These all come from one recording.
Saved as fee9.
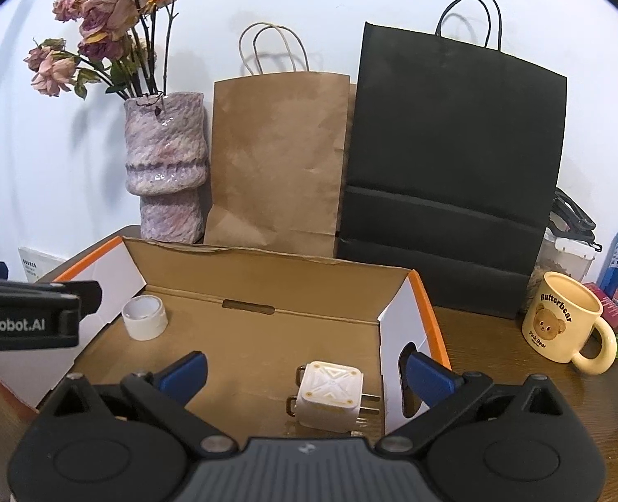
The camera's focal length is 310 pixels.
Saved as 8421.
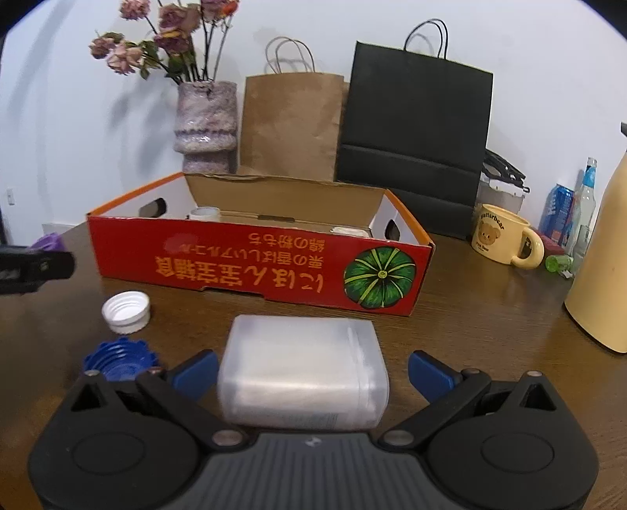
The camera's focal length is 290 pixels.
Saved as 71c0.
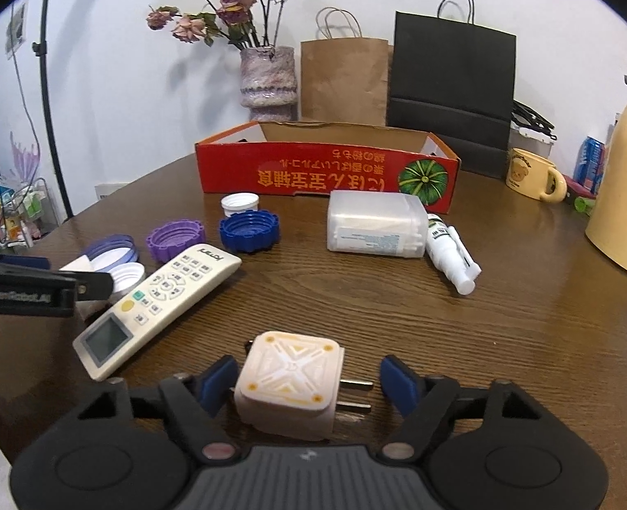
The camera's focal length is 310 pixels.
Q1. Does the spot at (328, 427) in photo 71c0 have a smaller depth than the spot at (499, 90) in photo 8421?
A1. yes

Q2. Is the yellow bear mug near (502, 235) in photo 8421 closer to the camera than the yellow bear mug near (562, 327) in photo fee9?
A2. no

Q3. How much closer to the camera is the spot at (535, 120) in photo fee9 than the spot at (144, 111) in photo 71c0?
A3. 58.6 centimeters

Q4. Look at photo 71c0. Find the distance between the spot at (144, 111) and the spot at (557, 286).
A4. 112.4 centimeters

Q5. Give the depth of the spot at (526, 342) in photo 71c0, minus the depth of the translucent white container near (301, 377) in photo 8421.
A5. 3.7 centimeters

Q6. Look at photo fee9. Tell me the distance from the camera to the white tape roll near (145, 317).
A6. 24.8 centimeters

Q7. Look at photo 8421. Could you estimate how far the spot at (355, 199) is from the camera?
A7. 41.4 centimeters

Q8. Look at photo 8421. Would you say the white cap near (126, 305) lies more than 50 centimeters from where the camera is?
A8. no

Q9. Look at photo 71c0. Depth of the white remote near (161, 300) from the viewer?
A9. 17.7 centimeters

